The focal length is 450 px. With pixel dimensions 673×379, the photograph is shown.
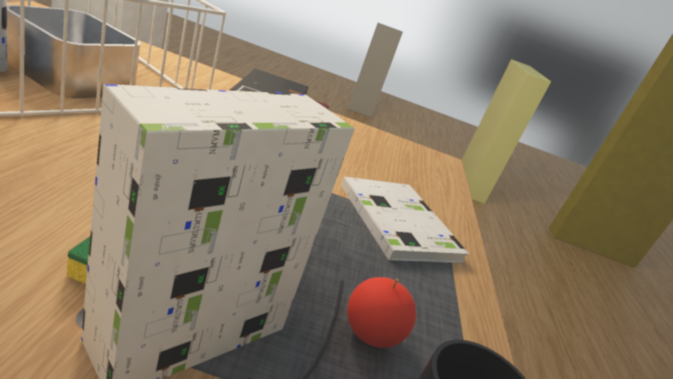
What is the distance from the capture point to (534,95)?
266.6cm

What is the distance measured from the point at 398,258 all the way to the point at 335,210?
116 mm

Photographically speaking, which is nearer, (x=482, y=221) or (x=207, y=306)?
(x=207, y=306)

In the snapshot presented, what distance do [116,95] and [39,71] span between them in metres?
0.553

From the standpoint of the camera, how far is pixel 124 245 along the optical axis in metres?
0.254

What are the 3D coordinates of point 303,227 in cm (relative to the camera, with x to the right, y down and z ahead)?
(-2.6, 2.9, 34.6)

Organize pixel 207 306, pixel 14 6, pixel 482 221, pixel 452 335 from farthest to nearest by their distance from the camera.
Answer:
pixel 482 221 → pixel 14 6 → pixel 452 335 → pixel 207 306

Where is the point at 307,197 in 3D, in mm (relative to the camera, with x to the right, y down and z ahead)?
(-21, 6, 329)

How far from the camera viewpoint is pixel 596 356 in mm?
1912

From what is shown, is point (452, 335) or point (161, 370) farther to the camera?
point (452, 335)

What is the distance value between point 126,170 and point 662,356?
2552mm

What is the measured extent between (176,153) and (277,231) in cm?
11.2

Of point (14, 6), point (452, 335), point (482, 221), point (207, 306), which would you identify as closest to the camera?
point (207, 306)

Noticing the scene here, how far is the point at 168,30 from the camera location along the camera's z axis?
0.672 meters

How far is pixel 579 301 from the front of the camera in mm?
2272

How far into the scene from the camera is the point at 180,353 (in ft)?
1.081

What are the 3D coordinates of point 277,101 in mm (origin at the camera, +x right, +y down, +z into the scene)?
(-41, -61, 317)

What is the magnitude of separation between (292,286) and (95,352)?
5.94 inches

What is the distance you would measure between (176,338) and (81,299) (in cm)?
11.1

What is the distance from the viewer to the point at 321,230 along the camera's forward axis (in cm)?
57.6

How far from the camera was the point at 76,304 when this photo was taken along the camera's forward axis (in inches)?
14.34

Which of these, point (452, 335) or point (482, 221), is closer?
point (452, 335)

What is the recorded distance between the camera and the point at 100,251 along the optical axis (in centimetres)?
28.5
